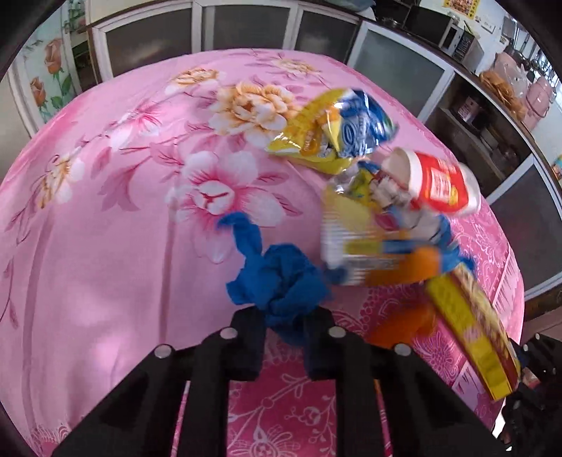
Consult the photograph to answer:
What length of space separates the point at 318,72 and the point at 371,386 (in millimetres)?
463

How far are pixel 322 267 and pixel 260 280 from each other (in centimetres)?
5.6

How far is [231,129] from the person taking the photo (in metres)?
0.195

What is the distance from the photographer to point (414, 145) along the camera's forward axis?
0.263m

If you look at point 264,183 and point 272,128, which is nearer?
point 264,183

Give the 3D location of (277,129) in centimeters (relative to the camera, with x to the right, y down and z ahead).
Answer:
(-0.4, -11.5, 20.7)

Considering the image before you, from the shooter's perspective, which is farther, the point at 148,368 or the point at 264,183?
the point at 264,183

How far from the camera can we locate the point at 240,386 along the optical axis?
0.331ft

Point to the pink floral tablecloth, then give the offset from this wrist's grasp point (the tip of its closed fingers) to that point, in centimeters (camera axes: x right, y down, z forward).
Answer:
(105, 218), offset (-13.7, -5.1, -0.2)

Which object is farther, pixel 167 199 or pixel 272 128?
pixel 272 128

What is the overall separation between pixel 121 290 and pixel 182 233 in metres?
0.059

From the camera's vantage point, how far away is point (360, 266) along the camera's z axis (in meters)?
0.110

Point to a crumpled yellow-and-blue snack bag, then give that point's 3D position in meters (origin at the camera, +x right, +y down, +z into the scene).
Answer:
[337,130], at (0.041, -0.079, 0.140)

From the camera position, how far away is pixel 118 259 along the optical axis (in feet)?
0.387

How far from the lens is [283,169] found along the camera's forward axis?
0.180 meters

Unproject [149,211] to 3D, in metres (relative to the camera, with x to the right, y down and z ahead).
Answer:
(-0.098, -0.020, 0.139)

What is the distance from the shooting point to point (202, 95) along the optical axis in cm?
21.9

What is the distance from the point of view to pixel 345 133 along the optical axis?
0.140 meters

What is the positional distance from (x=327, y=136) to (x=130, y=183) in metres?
0.164
